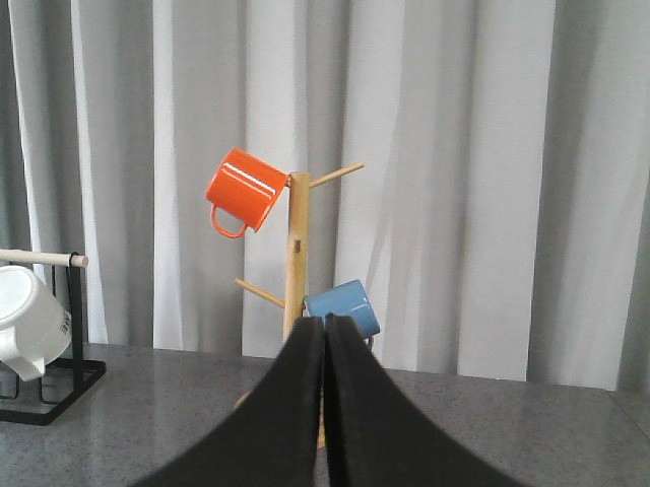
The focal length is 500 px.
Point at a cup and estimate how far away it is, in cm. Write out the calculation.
Position in the image: (247, 187)
Edge pixels: (211, 180), (268, 211)
Span in pixels = sqrt((268 - 211)^2 + (211 - 180)^2) = 65 px
Physical span ≈ 6.6 cm
Distance = focal length * physical span / span in pixels = 500 * 6.6 / 65 = 50.8 cm
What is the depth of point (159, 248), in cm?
71.5
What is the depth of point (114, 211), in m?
0.722
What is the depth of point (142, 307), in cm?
77.0
